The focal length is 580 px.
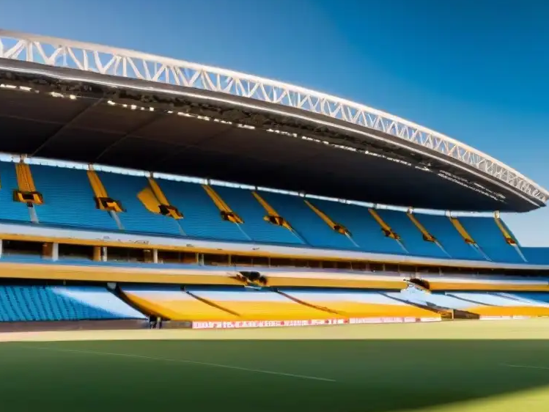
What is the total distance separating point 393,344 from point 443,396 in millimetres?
10486

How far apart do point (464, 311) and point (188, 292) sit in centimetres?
2052

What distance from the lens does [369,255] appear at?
47.9 m

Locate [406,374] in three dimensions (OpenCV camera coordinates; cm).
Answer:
(212, 271, 939)

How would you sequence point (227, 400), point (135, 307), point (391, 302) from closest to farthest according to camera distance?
point (227, 400) → point (135, 307) → point (391, 302)

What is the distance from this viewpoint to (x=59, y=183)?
38311 mm

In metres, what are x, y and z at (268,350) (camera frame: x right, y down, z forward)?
(-0.15, 3.71, 14.84)

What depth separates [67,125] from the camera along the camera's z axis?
33452 millimetres

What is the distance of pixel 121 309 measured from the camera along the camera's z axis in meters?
30.3

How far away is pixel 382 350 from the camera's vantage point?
14.6 metres

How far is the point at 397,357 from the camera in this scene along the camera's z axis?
1273cm

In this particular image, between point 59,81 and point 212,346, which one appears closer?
point 212,346

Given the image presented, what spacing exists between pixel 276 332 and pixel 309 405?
18887 millimetres

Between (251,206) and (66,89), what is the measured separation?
21.8 m

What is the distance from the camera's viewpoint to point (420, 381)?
8525mm

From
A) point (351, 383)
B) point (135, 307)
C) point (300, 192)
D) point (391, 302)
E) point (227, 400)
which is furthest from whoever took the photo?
point (300, 192)

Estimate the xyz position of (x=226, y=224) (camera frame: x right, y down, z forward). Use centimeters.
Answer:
(-353, 138, 4291)

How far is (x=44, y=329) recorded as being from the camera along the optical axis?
1058 inches

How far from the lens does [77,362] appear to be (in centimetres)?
1169

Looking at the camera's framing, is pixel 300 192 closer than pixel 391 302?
No

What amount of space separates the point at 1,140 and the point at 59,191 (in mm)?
4723

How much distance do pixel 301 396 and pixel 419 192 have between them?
48.0m

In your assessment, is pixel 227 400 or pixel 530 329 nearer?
pixel 227 400
